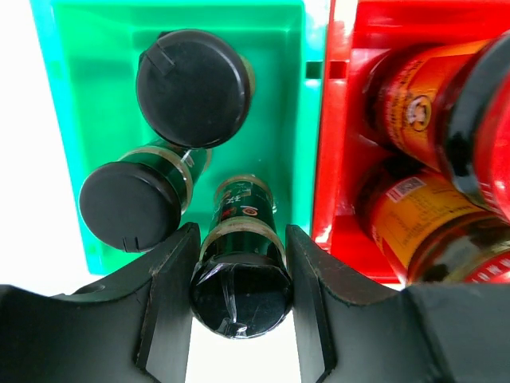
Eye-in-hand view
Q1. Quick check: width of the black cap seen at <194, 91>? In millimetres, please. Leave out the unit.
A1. 39

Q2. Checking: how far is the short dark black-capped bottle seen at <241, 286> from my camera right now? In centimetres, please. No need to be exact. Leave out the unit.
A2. 12

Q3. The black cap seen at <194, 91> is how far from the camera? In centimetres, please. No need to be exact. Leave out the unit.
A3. 11

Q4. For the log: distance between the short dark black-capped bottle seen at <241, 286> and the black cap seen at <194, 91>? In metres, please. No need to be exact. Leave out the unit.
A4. 0.07

